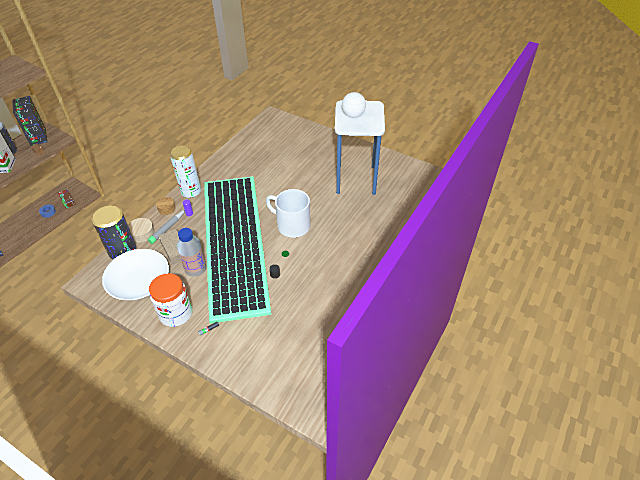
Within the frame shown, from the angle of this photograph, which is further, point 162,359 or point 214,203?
point 162,359

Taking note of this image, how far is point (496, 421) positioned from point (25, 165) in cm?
191.0

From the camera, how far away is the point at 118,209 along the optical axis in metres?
1.162

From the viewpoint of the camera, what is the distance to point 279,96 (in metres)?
2.832

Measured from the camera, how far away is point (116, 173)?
243.0cm

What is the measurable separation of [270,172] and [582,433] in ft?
4.054

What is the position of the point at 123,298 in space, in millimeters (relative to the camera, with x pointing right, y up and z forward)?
(-422, -126, 1129)

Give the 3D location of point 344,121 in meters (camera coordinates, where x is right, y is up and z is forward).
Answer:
(0.058, 0.278, 1.235)

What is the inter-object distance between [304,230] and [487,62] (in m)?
2.277

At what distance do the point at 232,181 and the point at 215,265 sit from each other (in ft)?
0.921

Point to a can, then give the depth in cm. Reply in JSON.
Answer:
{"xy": [113, 231], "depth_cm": 114.8}

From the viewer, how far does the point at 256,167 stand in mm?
1437

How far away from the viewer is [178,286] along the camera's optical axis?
1047mm

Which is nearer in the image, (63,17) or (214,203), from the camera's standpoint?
(214,203)

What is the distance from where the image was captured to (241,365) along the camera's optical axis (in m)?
1.043

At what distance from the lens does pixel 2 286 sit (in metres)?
2.006

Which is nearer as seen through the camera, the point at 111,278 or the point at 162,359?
the point at 111,278

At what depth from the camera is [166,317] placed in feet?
3.515

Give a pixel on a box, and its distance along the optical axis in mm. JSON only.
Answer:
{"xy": [170, 245], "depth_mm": 1218}
